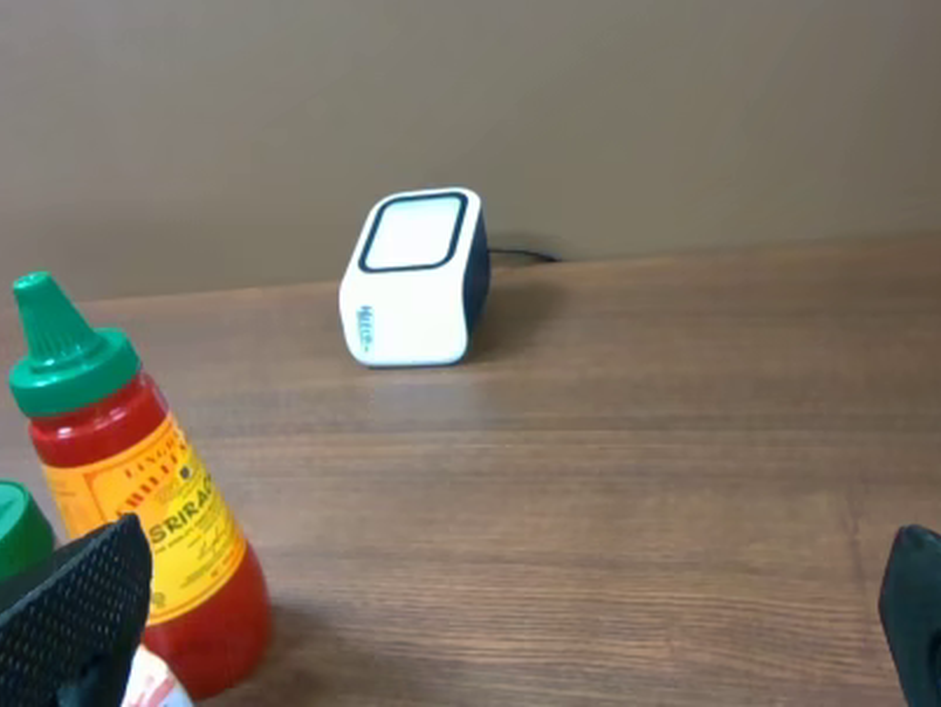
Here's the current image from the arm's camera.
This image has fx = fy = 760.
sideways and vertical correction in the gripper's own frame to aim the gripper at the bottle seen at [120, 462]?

left: 13.9 cm, down: 9.5 cm

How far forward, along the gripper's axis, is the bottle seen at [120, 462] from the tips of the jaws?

14.1 cm

